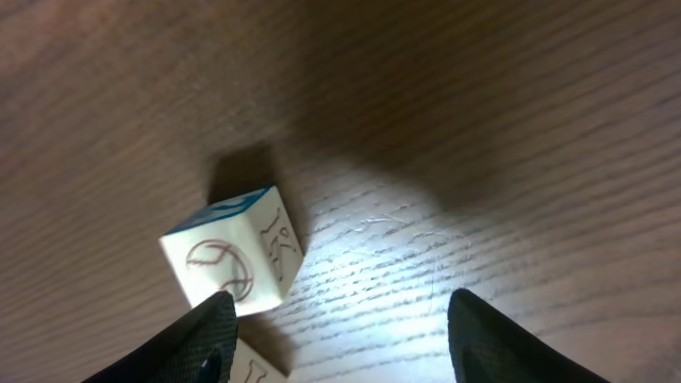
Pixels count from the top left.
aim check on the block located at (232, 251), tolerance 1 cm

no

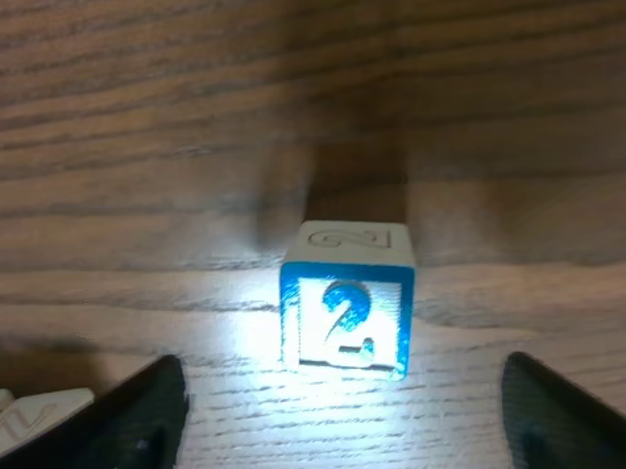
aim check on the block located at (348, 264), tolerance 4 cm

yes

